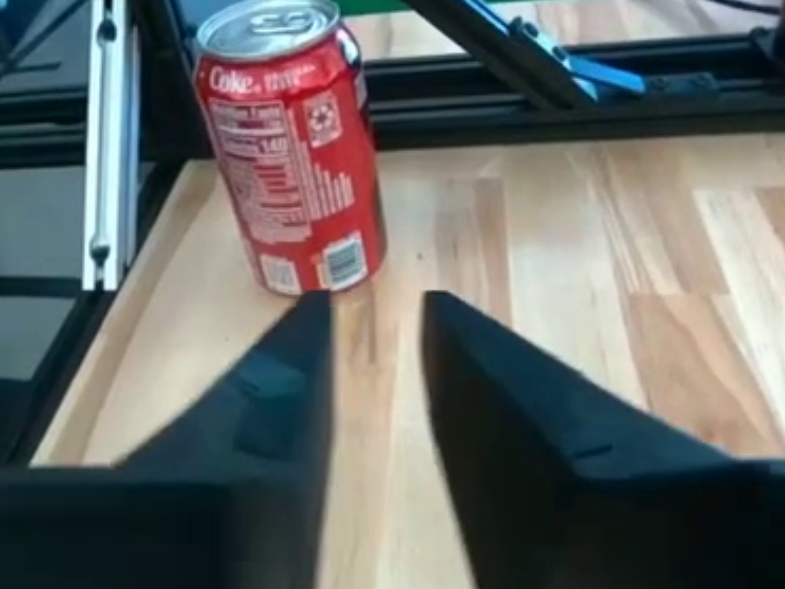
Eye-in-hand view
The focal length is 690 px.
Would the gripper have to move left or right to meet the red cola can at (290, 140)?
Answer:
left
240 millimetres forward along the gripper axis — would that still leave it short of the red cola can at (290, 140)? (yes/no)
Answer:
no
